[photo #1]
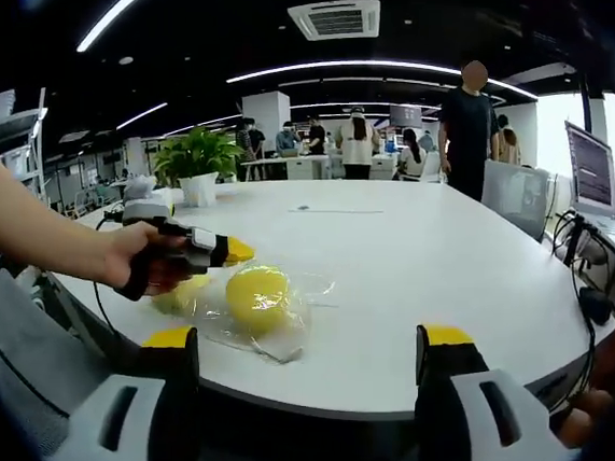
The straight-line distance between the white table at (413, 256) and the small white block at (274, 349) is 0.302 m.
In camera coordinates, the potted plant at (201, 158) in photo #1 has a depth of 0.763 m.
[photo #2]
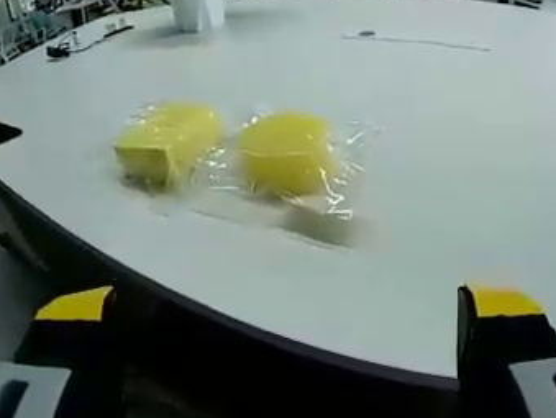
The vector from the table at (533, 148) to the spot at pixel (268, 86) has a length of 0.348 m.
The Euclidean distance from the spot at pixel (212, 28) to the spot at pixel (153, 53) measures 0.187 m.
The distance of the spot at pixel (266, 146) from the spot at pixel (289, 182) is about 0.034 m.
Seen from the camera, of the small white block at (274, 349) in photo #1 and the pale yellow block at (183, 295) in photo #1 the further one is the pale yellow block.
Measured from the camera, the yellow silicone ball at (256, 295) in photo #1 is 0.254 m away.
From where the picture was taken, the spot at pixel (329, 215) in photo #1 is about 0.639 m away.
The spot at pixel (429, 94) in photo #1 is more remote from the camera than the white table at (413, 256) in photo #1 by 4.346 m.
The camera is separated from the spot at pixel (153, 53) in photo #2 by 0.692 m.
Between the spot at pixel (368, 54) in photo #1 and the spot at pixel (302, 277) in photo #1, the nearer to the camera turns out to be the spot at pixel (302, 277) in photo #1.
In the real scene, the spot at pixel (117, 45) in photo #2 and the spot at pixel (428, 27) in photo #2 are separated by 0.843 m, point to point.
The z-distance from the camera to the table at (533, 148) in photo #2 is 0.276 m.
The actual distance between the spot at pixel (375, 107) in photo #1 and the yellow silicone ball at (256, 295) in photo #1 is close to 6.557 m.
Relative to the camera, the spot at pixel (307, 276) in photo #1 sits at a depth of 0.358 m.
